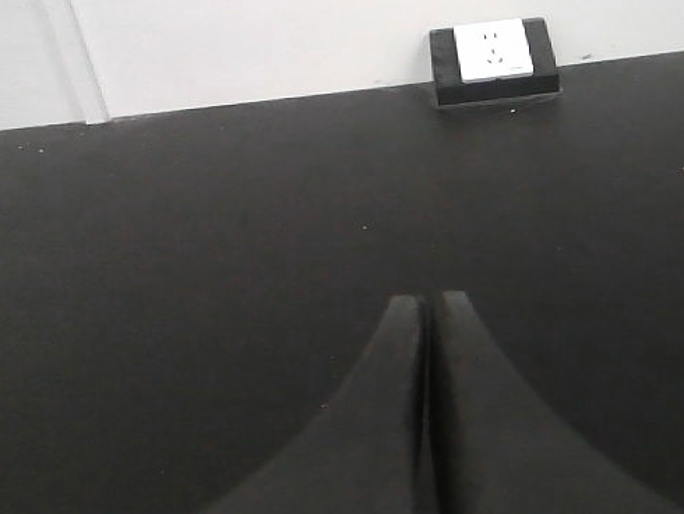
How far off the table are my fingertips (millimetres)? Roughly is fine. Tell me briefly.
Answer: The fingertips are 228mm off the table.
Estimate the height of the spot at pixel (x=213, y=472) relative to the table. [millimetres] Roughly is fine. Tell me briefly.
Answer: Measured up from the table, the spot at pixel (x=213, y=472) is at 0mm.
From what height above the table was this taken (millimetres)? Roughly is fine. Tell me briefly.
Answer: The camera is 310mm above the table.
